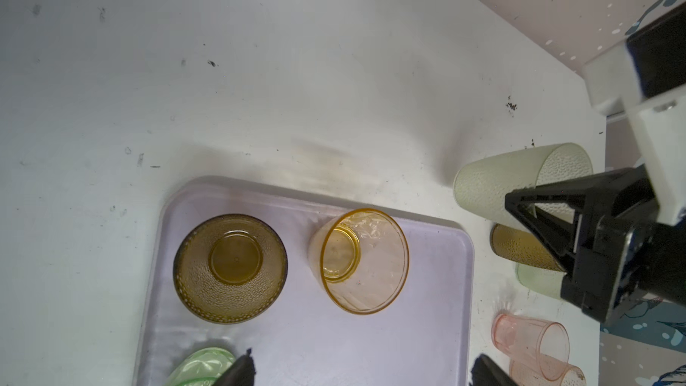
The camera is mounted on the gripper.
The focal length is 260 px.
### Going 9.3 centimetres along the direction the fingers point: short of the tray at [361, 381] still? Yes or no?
Yes.

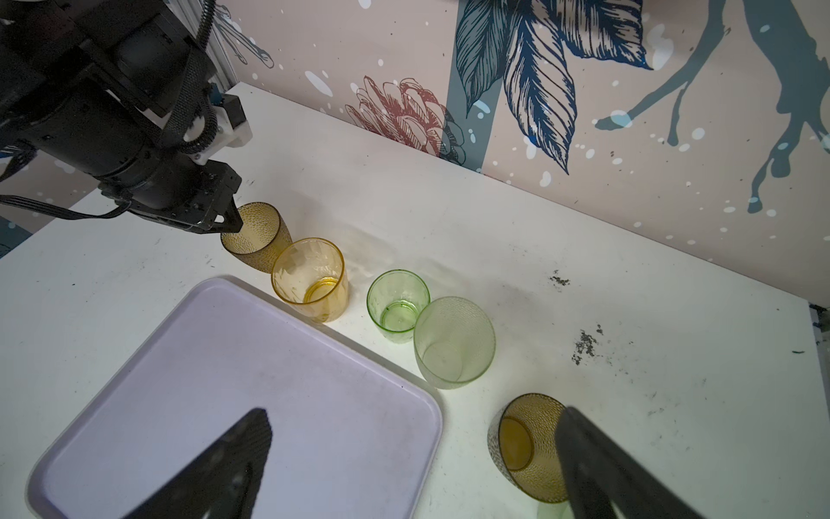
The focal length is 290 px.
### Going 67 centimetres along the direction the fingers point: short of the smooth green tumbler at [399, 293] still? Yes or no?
No.

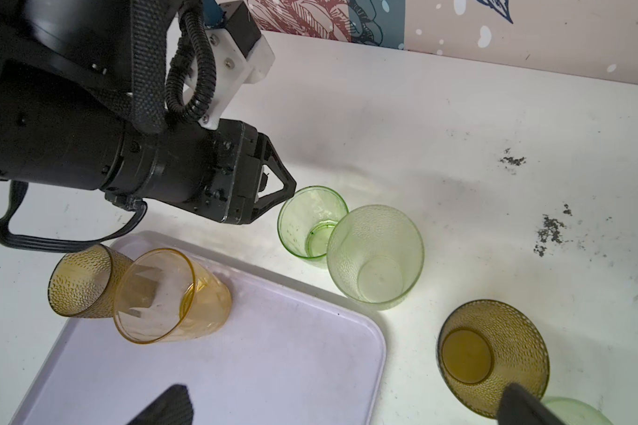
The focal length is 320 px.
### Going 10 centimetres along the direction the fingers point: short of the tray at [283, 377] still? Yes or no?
Yes.

